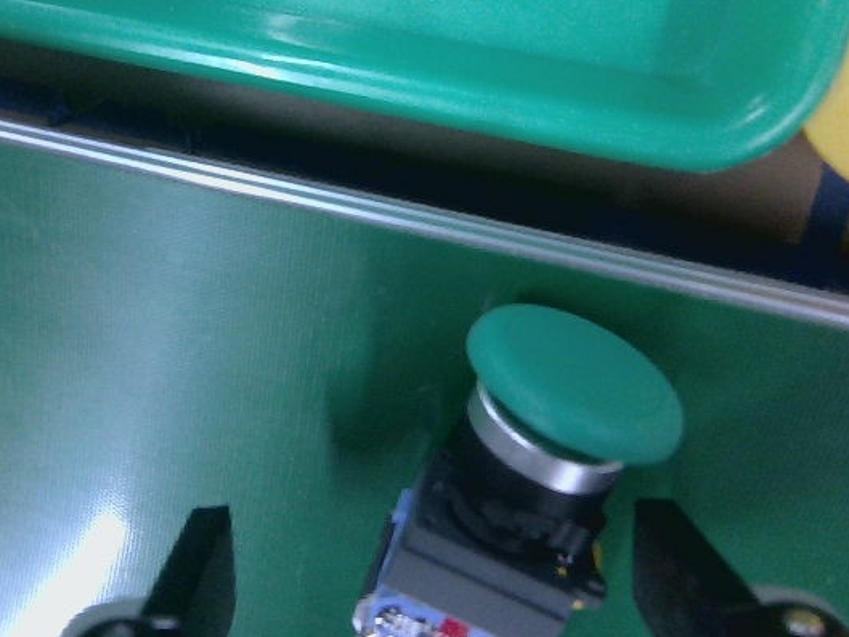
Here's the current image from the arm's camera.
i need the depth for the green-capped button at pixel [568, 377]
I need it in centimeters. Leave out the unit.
13.2

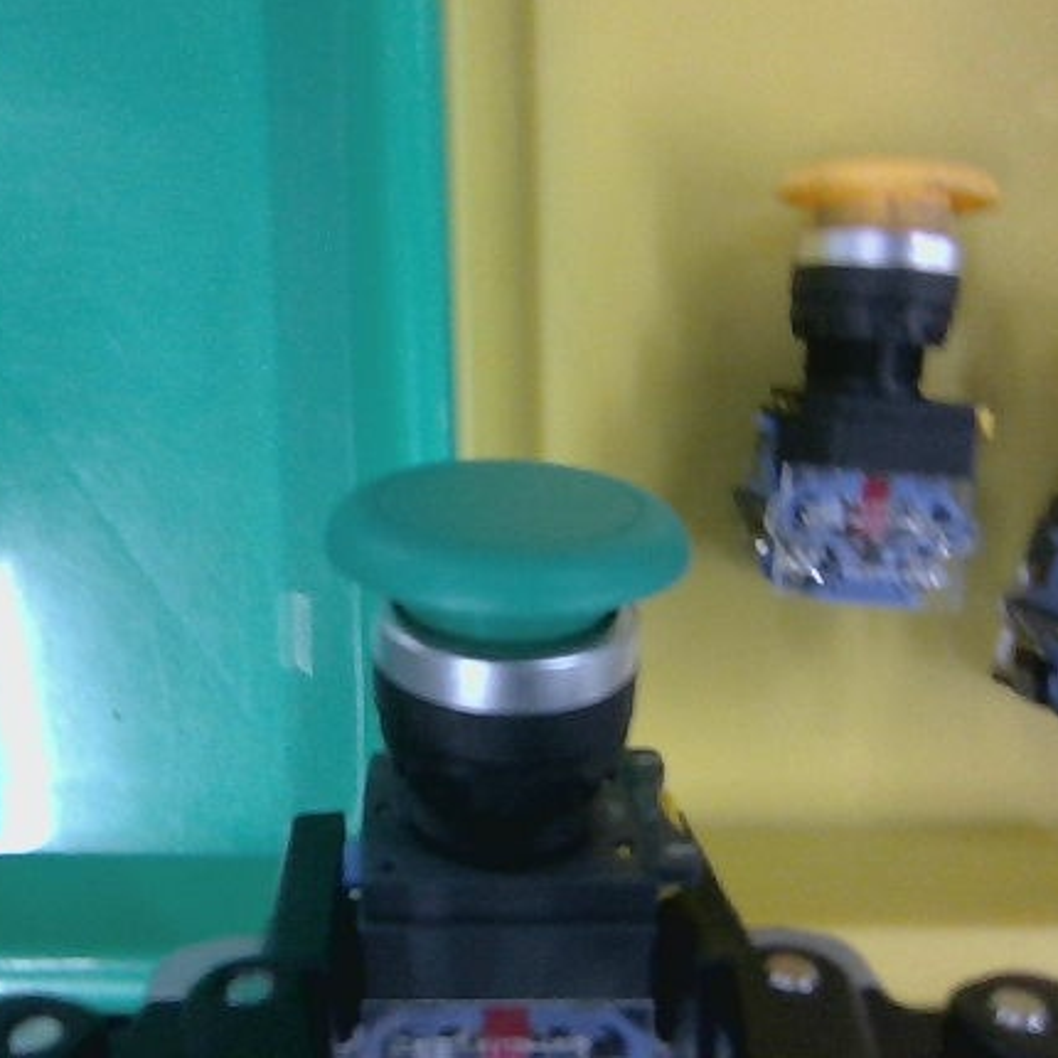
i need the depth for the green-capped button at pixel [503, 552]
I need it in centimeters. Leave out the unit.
11.6

